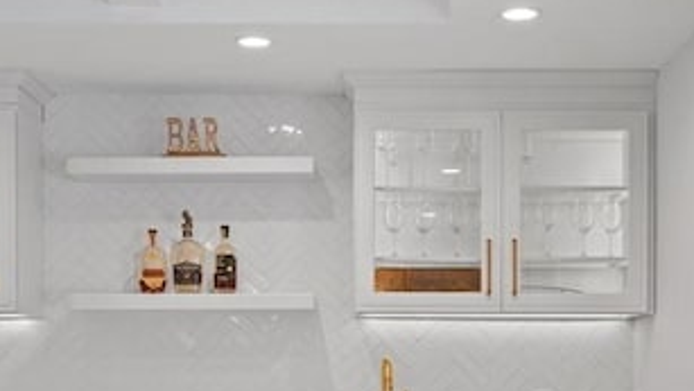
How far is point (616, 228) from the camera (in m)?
4.898
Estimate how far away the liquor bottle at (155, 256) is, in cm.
508.2
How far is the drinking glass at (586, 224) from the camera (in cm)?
489.8
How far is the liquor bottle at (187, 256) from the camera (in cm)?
509.0
